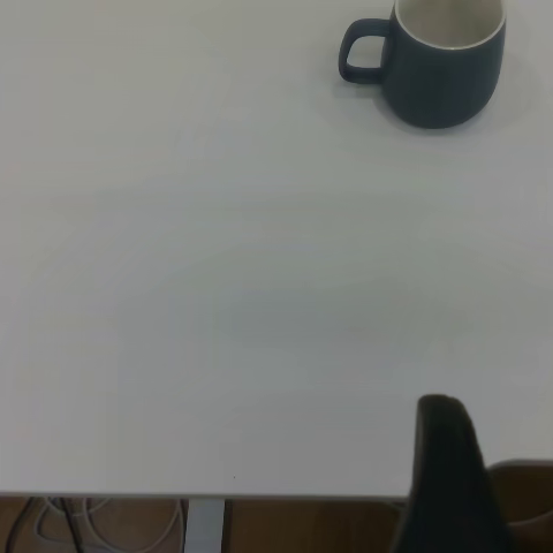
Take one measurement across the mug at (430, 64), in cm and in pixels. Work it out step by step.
True span ≈ 12.5 cm
Edges: (339, 64), (500, 64)
Span in pixels = 500 − 339 = 161 px
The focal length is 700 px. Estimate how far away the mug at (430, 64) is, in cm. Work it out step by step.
Depth = focal length × true span / span in pixels = 700 × 12.5 / 161 = 54.3 cm
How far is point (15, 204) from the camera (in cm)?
53.4
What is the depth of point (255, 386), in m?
0.470
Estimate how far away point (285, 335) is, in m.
0.485
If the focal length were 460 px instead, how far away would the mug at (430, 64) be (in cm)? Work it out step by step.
Depth = focal length × true span / span in pixels = 460 × 12.5 / 161 = 35.7 cm
